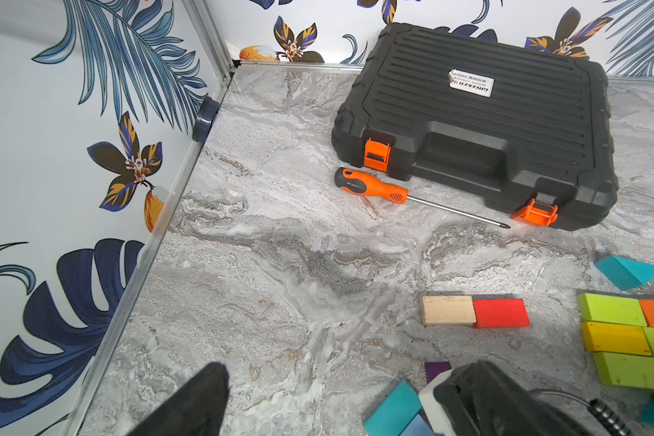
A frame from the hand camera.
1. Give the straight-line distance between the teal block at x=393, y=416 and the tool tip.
roughly 8.9 in
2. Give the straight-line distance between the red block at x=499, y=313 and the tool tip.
roughly 11.1 in
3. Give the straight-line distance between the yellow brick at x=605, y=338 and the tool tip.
roughly 14.1 in
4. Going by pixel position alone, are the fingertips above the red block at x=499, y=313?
no
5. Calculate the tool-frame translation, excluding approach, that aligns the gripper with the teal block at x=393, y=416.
right: 1.7 in and down: 7.8 in
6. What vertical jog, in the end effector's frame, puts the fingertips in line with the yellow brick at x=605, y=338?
down: 6.0 in
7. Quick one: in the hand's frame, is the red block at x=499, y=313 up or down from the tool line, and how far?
down: 5.5 in
